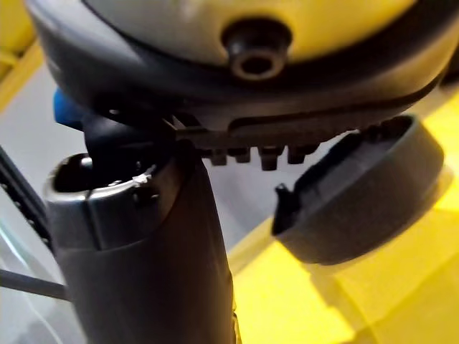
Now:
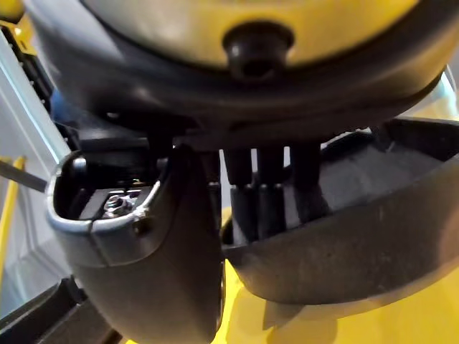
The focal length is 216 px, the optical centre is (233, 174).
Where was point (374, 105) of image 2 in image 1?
on the gripper
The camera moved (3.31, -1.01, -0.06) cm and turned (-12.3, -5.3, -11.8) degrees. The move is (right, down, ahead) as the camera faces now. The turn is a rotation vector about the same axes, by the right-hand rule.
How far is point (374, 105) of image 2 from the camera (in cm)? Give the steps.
Match in image 1: it moves with the camera, so can't triangulate
Depth ≈ 6.2 cm
